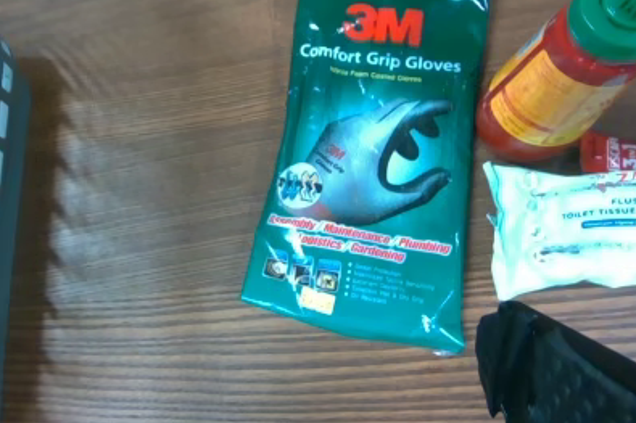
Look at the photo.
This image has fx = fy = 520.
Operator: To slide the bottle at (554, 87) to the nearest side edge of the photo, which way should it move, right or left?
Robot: right
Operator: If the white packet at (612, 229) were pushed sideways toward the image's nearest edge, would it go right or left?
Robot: right
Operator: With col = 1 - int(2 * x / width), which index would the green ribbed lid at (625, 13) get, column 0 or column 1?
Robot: column 0
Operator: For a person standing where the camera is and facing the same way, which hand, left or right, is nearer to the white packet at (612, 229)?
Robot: right
